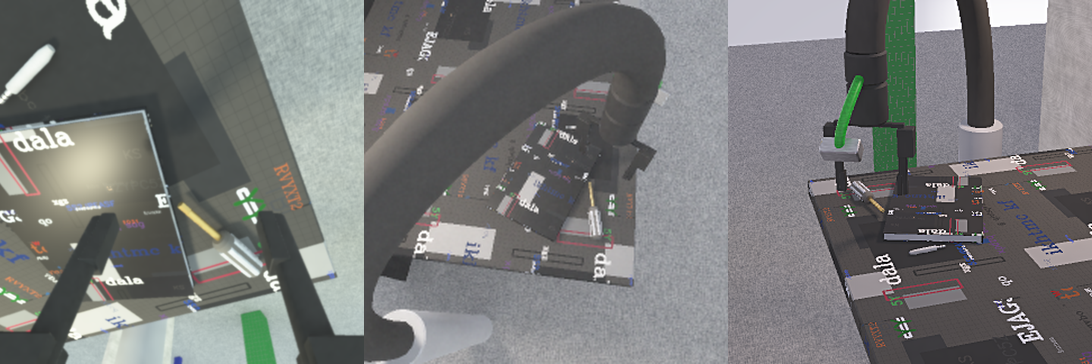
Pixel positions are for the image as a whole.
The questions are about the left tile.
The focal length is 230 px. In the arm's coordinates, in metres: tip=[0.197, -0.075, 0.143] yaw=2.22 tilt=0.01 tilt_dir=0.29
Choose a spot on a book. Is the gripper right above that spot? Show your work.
Book: at (79, 186)
Spot straight below the gripper: (190, 167)
Gap right in the image ~ -0.083 m
Gap up in the image ~ -0.006 m
Image right, in the arm's axes = (cos(yaw), sin(yaw)) = (cos(2.22), sin(2.22)) = (-0.605, 0.797)
Image up, in the arm's axes = (-sin(yaw), cos(yaw)) = (-0.797, -0.605)
Move = gap right * image right + gap up * image up = -0.083 * (-0.605, 0.797) + (-0.006) * (-0.797, -0.605) = (0.055, -0.063) m
Goal = tip + move = (0.197, -0.075) + (0.055, -0.063) = (0.252, -0.138) m
Distance to move = sqrt(0.055**2 + (-0.063)**2) = 0.084 m
Lined up (within 0.02 m)? 0.084 >= 0.02, so no
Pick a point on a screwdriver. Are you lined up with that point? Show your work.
Screwdriver: at (228, 246)
Spot straight below the gripper: (190, 167)
Gap right in the image ~ 0.032 m
Gap up in the image ~ -0.069 m
Image right, in the arm's axes = (cos(yaw), sin(yaw)) = (cos(2.22), sin(2.22)) = (-0.605, 0.797)
Image up, in the arm's axes = (-sin(yaw), cos(yaw)) = (-0.797, -0.605)
Move = gap right * image right + gap up * image up = 0.032 * (-0.605, 0.797) + (-0.069) * (-0.797, -0.605) = (0.036, 0.067) m
Goal = tip + move = (0.197, -0.075) + (0.036, 0.067) = (0.233, -0.008) m
Distance to move = sqrt(0.036**2 + 0.067**2) = 0.076 m
Lined up (within 0.02 m)? 0.076 >= 0.02, so no
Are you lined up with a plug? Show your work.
Plug: at (27, 72)
Spot straight below the gripper: (190, 167)
Gap right in the image ~ -0.090 m
Gap up in the image ~ 0.072 m
Image right, in the arm's axes = (cos(yaw), sin(yaw)) = (cos(2.22), sin(2.22)) = (-0.605, 0.797)
Image up, in the arm's axes = (-sin(yaw), cos(yaw)) = (-0.797, -0.605)
Move = gap right * image right + gap up * image up = -0.090 * (-0.605, 0.797) + 0.072 * (-0.797, -0.605) = (-0.003, -0.115) m
Goal = tip + move = (0.197, -0.075) + (-0.003, -0.115) = (0.194, -0.190) m
Distance to move = sqrt((-0.003)**2 + (-0.115)**2) = 0.115 m
Lined up (within 0.02 m)? 0.115 >= 0.02, so no
